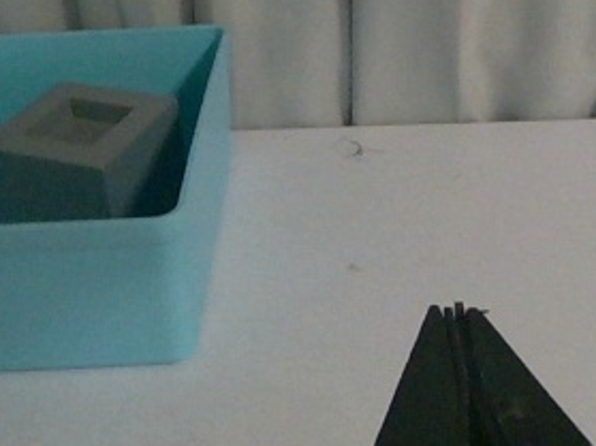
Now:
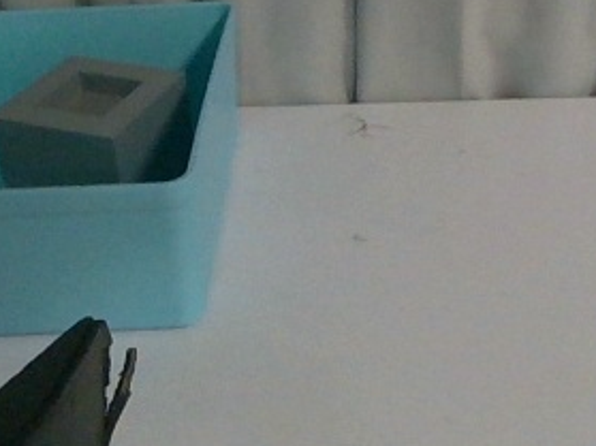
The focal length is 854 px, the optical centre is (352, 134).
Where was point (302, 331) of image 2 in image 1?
[297, 366]
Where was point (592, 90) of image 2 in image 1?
[591, 112]
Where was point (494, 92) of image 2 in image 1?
[491, 115]
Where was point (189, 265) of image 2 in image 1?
[180, 300]
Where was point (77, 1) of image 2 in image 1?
[68, 23]
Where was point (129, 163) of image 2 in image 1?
[119, 193]
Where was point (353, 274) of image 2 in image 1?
[349, 305]
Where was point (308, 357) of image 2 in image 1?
[304, 393]
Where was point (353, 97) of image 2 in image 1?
[349, 119]
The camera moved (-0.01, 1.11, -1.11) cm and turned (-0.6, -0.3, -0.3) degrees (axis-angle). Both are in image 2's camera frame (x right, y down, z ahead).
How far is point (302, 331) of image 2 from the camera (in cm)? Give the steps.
In image 1: (297, 366)
Lens distortion: small
Corrected for the turn = (297, 366) rotated by (0.6, 0.3, 0.3) degrees = (300, 356)
Parallax in y = 356 − 331 = 25 px
Pixels from centre = 356 − 134 = 222 px
Depth = (focal length × move down − pixels from centre × move ahead) ÷ parallax = (854 × 1.11 − 222 × (-1.11)) ÷ 25 = (947.94 − (-246.42)) ÷ 25 = 1194.36 ÷ 25 = 47.8 cm
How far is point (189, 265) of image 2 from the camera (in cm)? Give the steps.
In image 1: (180, 300)
Lens distortion: small
Corrected for the turn = (180, 300) rotated by (0.6, 0.3, 0.3) degrees = (184, 290)
Parallax in y = 290 − 265 = 25 px
Pixels from centre = 290 − 134 = 156 px
Depth = (focal length × move down − pixels from centre × move ahead) ÷ parallax = (854 × 1.11 − 156 × (-1.11)) ÷ 25 = (947.94 − (-173.16)) ÷ 25 = 1121.1 ÷ 25 = 44.8 cm
